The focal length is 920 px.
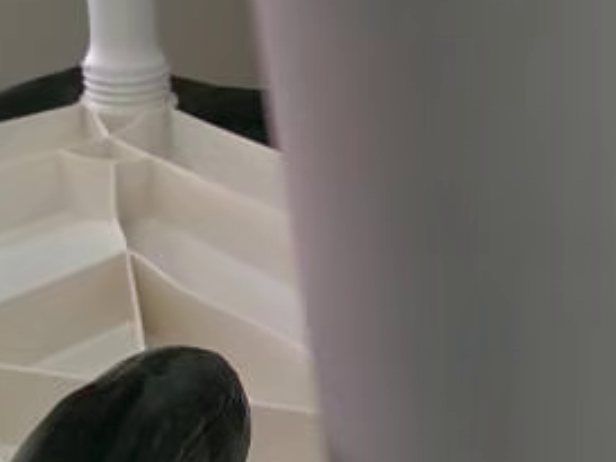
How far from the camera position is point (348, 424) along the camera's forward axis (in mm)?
78

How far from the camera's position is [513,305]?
64 millimetres

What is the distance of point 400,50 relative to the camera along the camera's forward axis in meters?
0.061

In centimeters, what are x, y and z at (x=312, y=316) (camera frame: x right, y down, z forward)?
(0.0, 0.8, 7.9)

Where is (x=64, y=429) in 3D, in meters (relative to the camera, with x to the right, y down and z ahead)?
(-0.020, 0.016, 0.076)

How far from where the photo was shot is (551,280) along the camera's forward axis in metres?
0.063

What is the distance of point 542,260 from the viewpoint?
0.063 m

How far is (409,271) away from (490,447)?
0.015m

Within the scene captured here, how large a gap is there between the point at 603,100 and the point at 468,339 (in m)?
0.020

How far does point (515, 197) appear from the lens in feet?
0.202

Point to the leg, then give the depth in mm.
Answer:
[526,269], 63 mm

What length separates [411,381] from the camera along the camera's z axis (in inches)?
2.75

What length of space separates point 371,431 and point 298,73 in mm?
30

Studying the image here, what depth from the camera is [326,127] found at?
67 millimetres
